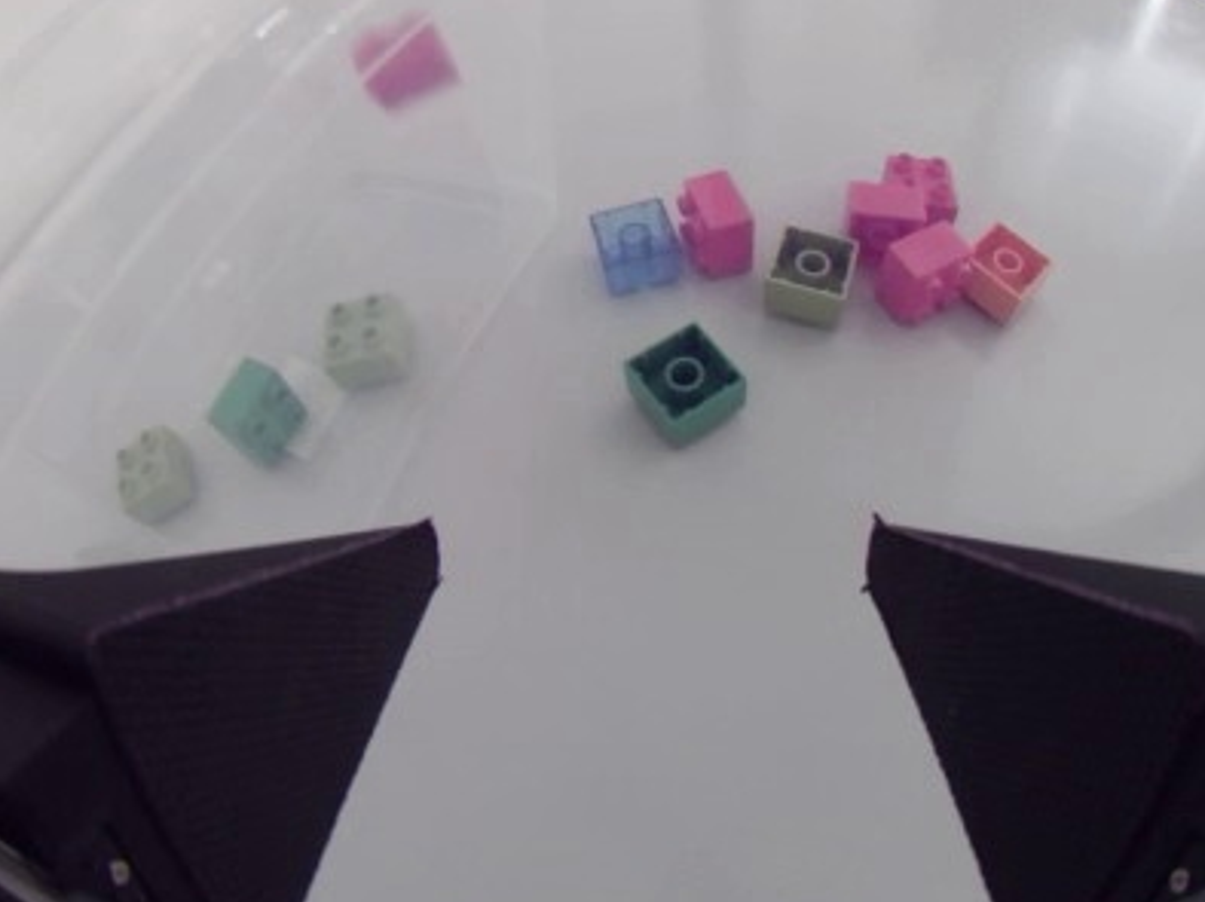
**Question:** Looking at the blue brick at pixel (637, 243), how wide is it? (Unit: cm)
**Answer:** Roughly 3.3 cm.

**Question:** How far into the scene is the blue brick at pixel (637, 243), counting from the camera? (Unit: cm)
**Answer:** Roughly 27.6 cm.

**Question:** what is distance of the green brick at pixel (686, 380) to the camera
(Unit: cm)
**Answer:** Roughly 24.8 cm.

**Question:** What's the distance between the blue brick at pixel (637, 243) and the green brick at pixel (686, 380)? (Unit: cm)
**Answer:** Roughly 6.4 cm.

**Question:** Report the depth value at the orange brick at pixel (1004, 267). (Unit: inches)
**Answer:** Roughly 10.5 in.

